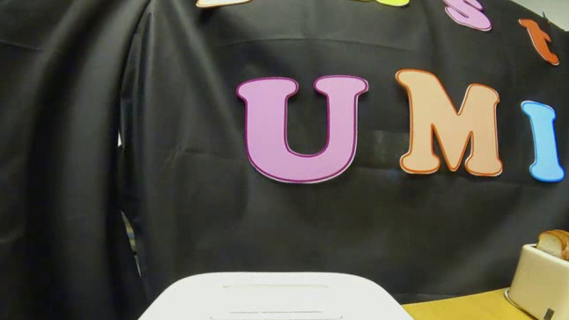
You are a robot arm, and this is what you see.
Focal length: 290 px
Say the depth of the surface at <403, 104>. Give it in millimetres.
627

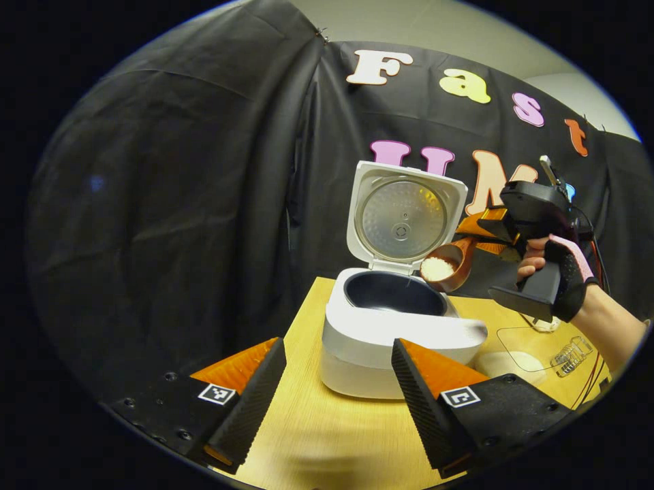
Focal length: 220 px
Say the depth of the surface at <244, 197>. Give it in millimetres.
573

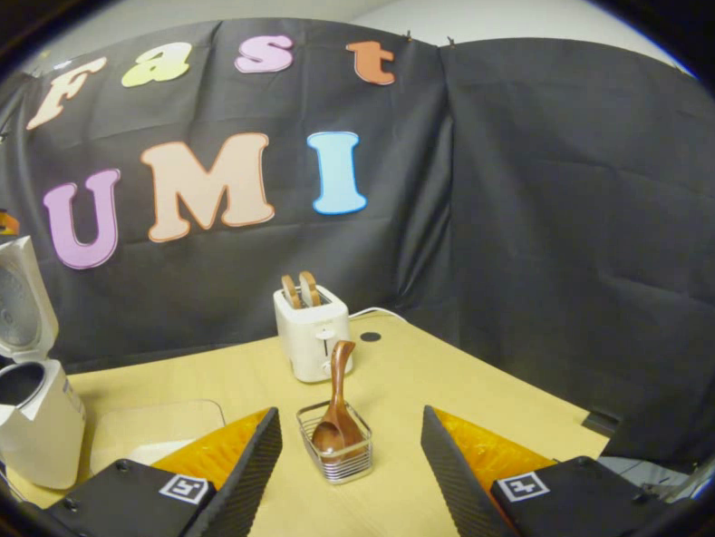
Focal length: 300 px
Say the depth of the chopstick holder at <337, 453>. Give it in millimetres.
122

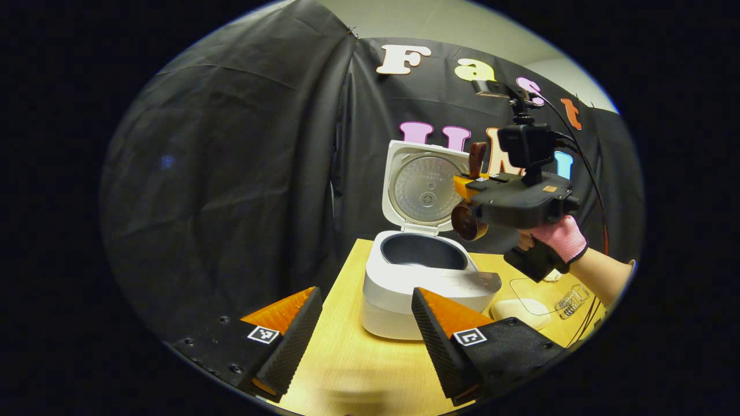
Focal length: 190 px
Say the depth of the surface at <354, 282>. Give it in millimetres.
476

